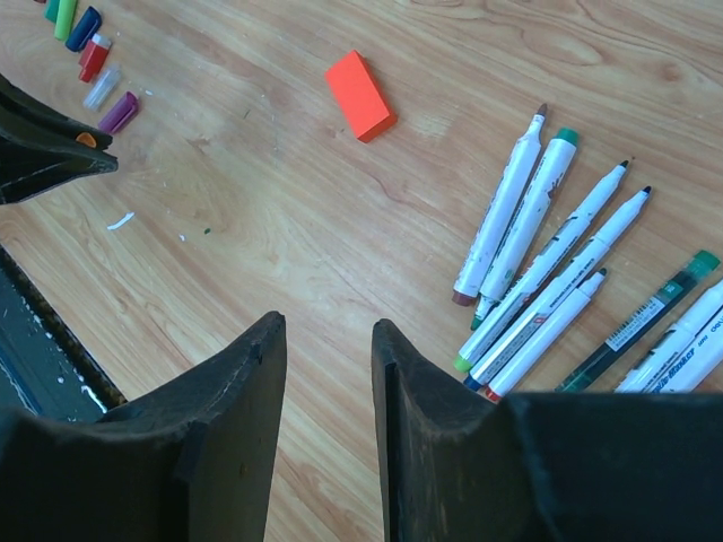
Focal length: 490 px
<question>Does the pen seen at (x=705, y=262) lie on the left-hand or right-hand side of the gripper?</question>
<answer>right</answer>
<question>Estimate the left/right move needed to align the gripper with the orange-red block. Answer in metres. Digits only. Count right as positive.</question>
<answer>0.007</answer>
<question>How far does the pen seen at (x=705, y=262) lie from the point of view of this shot (metres)? Digits only.</question>
<answer>0.213</answer>
